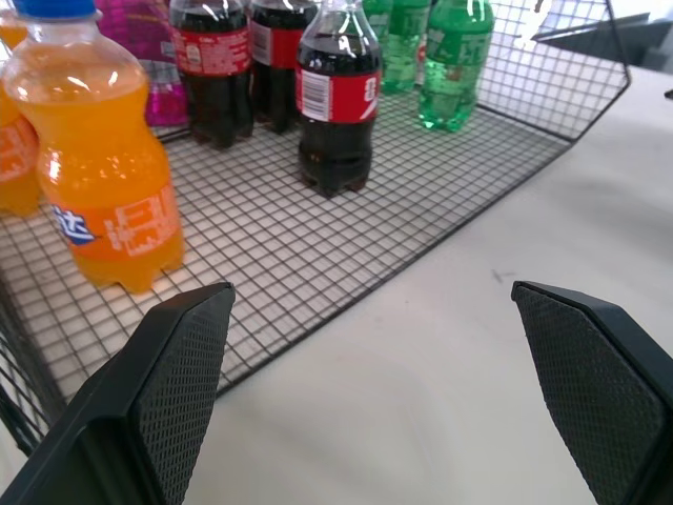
What's the spatial distance between pixel x=556, y=214 and pixel x=285, y=331? Answer in centimetres. Number only.
24.3
quick q: pixel x=197, y=233 farther from cam than pixel x=285, y=331? Yes or no?
Yes
Which of pixel x=265, y=448 and pixel x=556, y=214 is at the greater distance from the camera?
pixel x=556, y=214
Give the depth of pixel x=212, y=387 relative to the camera. Answer in centimetres. Number only.
8.9
From this vantage point, how far off is pixel x=327, y=261? Answer in centimetres. Number only.
27.3
Say the depth of pixel x=611, y=256. Answer in centimetres. Number only.
29.6
